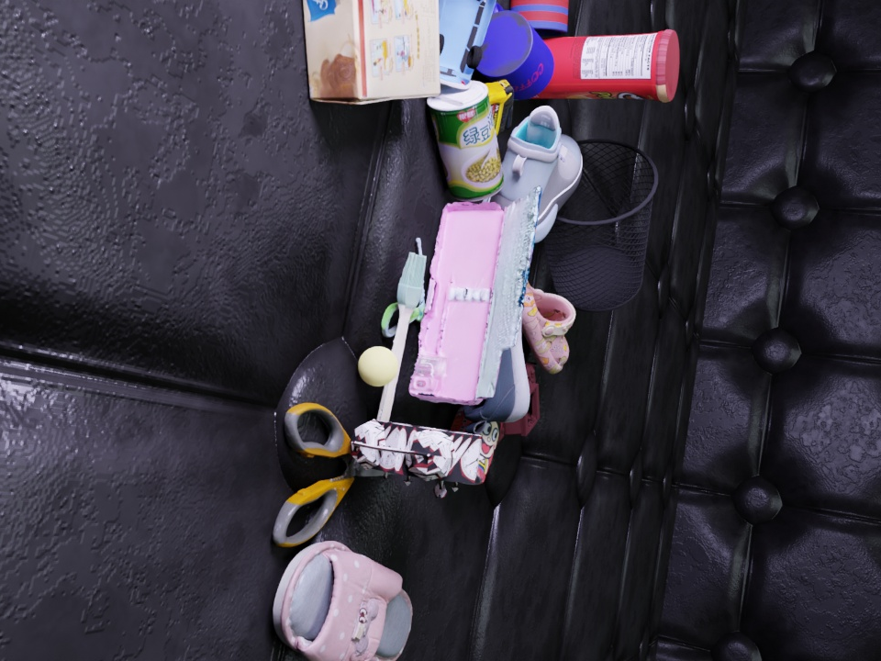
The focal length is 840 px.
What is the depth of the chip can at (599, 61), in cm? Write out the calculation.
Edge pixels: (553, 61), (679, 66)
True size across the view ≈ 16.4 cm
Size in pixels = √((679 - 553)² + (66 - 61)²) = 126 px
Depth = focal length × true size / size in pixels = 840 × 16.4 / 126 = 109.3 cm
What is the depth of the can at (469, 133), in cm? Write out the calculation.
Edge pixels: (457, 91), (484, 200)
True size across the view ≈ 12.6 cm
Size in pixels = √((484 - 457)² + (200 - 91)²) = 112 px
Depth = focal length × true size / size in pixels = 840 × 12.6 / 112 = 94.5 cm
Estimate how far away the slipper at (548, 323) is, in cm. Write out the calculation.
Edge pixels: (557, 294), (544, 369)
True size across the view ≈ 11.1 cm
Size in pixels = √((557 - 544)² + (369 - 294)²) = 76 px
Depth = focal length × true size / size in pixels = 840 × 11.1 / 76 = 122.7 cm
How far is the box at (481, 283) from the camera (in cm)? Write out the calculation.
Edge pixels: (491, 202), (456, 404)
True size across the view ≈ 22.1 cm
Size in pixels = √((491 - 456)² + (404 - 202)²) = 205 px
Depth = focal length × true size / size in pixels = 840 × 22.1 / 205 = 90.6 cm
